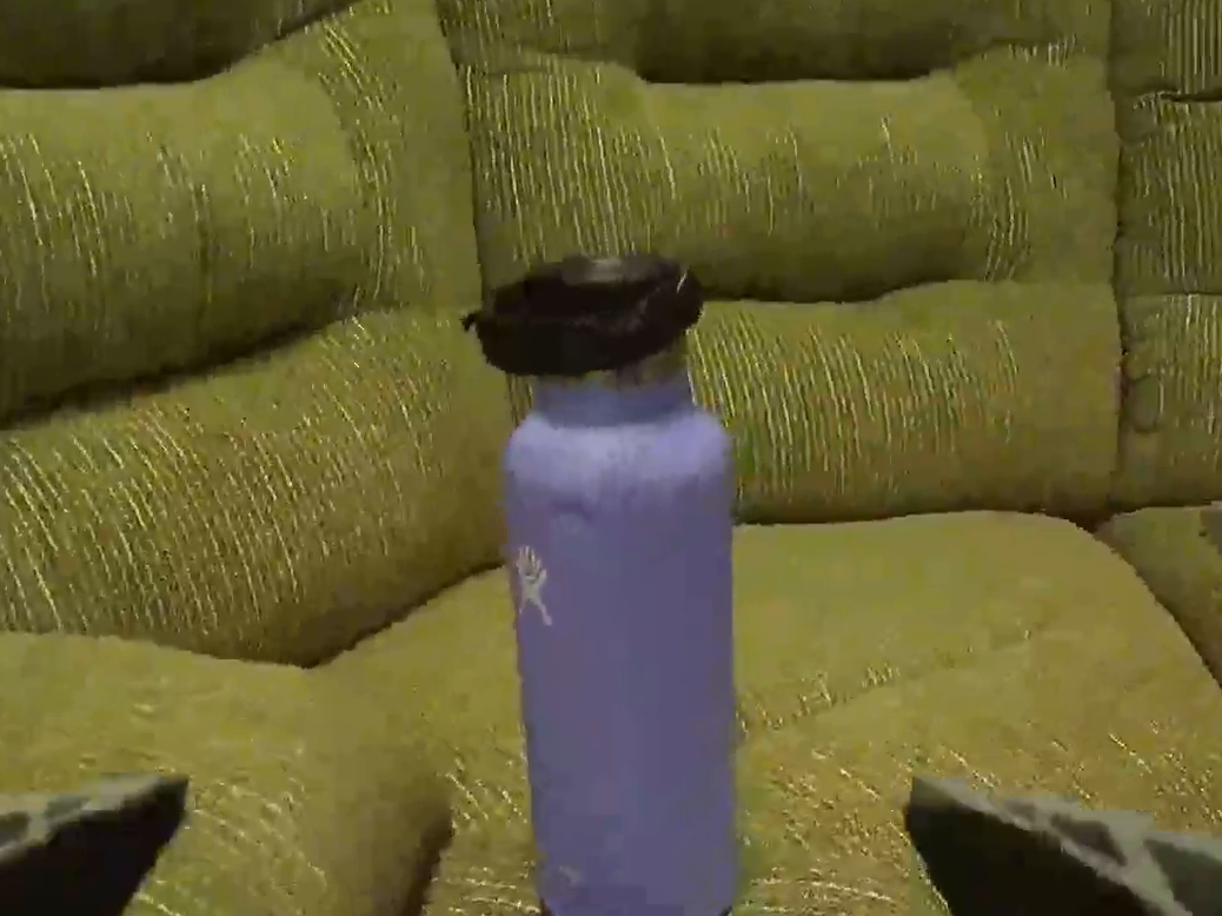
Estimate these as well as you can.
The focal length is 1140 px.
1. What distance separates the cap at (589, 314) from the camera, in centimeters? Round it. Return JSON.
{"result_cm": 33}
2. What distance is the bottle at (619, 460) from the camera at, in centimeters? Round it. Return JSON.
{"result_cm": 34}
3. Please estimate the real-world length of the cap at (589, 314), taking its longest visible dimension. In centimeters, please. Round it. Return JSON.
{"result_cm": 7}
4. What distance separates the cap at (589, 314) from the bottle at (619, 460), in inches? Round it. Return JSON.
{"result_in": 2}
